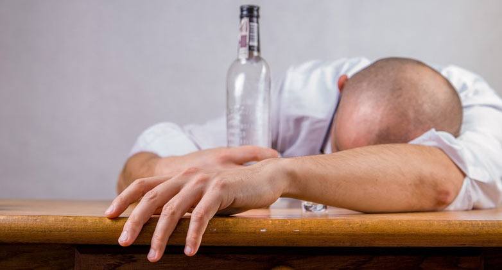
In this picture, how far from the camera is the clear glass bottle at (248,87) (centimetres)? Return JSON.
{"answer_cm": 163}
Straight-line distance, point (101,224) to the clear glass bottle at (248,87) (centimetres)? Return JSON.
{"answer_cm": 59}
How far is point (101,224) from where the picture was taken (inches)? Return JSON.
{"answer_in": 43}
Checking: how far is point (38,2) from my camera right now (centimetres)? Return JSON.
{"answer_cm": 244}
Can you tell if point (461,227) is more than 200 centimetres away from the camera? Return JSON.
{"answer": false}
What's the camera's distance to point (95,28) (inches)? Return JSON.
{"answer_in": 96}
